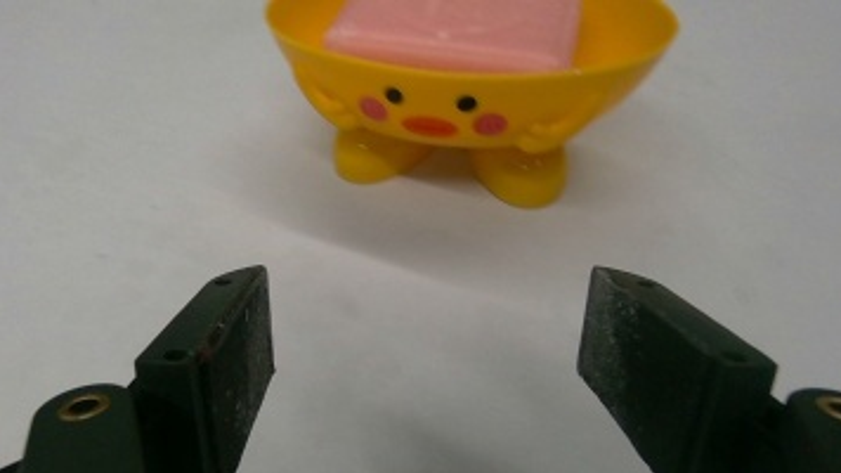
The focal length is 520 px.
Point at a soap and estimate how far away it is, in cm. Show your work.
Position in the image: (483, 36)
Edge pixels: (324, 36), (577, 36)
Size in pixels = 577 - 324 = 253 px
Real size ~ 7.5 cm
Distance from the camera = focal length * real size / size in pixels = 520 * 7.5 / 253 = 15.4 cm
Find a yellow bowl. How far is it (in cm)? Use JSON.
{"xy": [537, 107], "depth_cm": 14.1}
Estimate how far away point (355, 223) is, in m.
0.185
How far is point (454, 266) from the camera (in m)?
0.171
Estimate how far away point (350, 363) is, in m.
0.153
